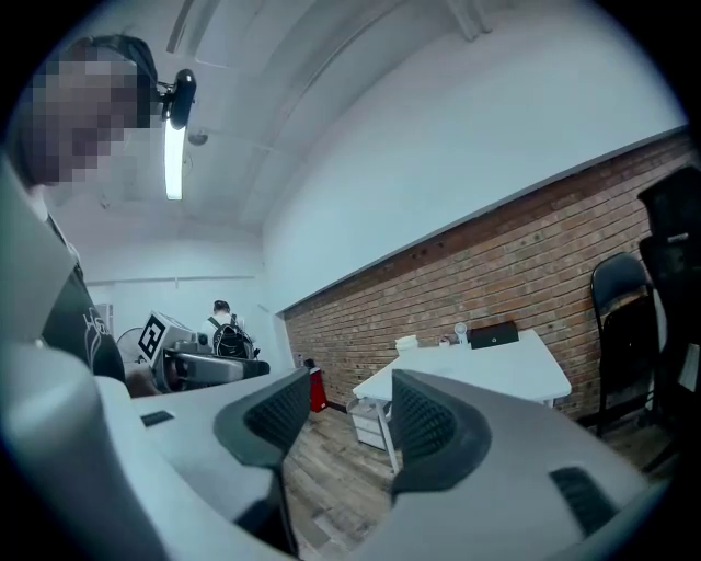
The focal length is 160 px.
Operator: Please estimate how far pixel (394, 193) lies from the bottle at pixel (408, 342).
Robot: About 931 millimeters.
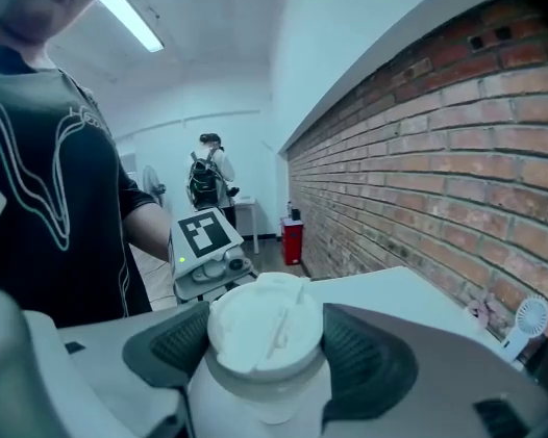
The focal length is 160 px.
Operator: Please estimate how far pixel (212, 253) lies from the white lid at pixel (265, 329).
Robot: About 118 millimeters.
